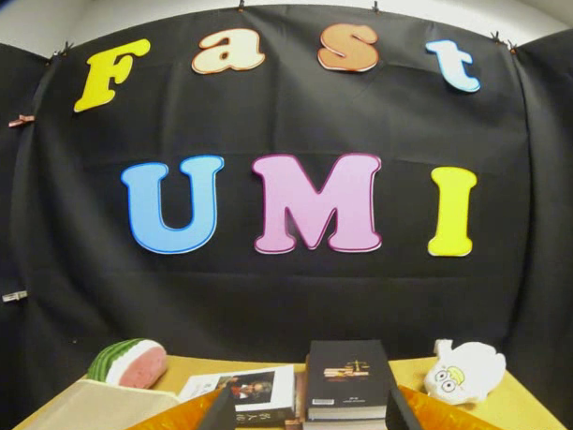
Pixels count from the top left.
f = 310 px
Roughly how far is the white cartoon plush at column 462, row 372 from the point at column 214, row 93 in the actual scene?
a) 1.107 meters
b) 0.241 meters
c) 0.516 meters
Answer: a)
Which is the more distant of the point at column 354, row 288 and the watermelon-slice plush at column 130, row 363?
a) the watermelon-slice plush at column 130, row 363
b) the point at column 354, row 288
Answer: b)
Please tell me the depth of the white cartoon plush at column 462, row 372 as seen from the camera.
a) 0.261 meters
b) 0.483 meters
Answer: b)
